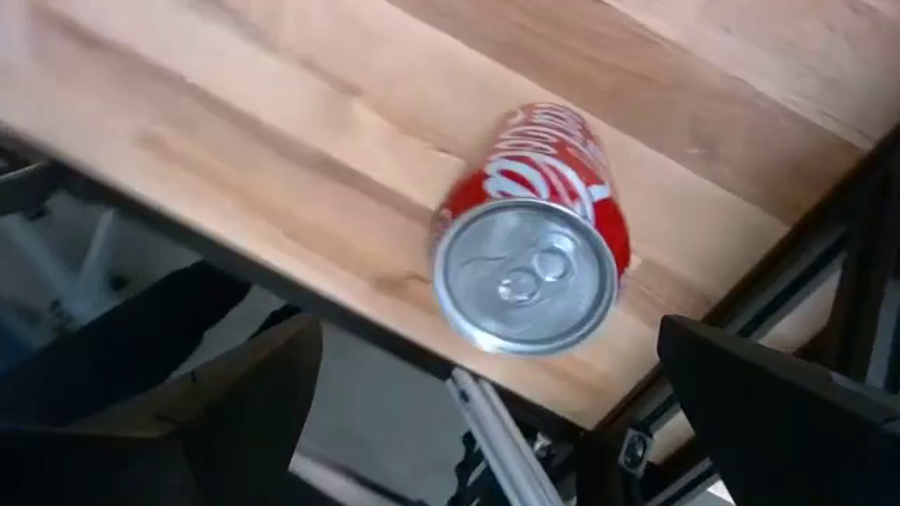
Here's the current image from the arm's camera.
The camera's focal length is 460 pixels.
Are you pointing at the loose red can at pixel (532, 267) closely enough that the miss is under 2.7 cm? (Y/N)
Y
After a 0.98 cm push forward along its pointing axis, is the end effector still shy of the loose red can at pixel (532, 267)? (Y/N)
Y
